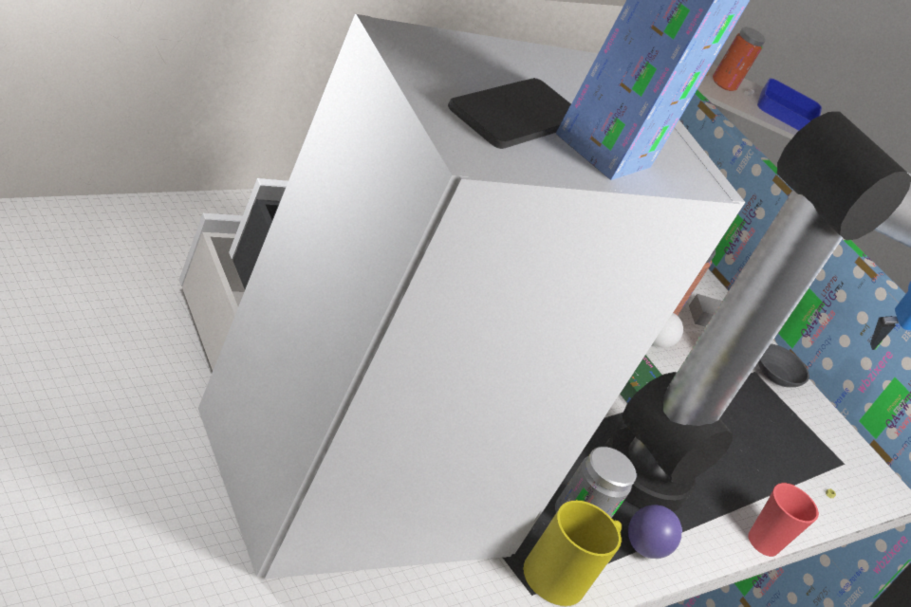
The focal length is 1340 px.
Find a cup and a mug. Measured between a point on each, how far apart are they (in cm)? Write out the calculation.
Cup: at (782, 519), depth ≈ 173.7 cm
Mug: at (566, 561), depth ≈ 152.3 cm
Difference across the image ≈ 29.9 cm
Depth difference = 173.7 − 152.3 = 21.4 cm
Total distance = √(difference across the image² + depth difference²) = √(29.9² + 21.4²) = 36.8 cm
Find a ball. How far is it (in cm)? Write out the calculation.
Pixel: (655, 531)
Edges: (628, 532), (681, 532)
Size in the image = 681 − 628 = 53 px
Physical size ≈ 6.5 cm
Distance = focal length × physical size / size in the image = 1340 × 6.5 / 53 = 164.3 cm
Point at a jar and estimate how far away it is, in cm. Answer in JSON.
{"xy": [601, 481], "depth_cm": 161.2}
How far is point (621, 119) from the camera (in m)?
1.19
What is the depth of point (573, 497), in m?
1.64
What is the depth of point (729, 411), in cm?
200.4
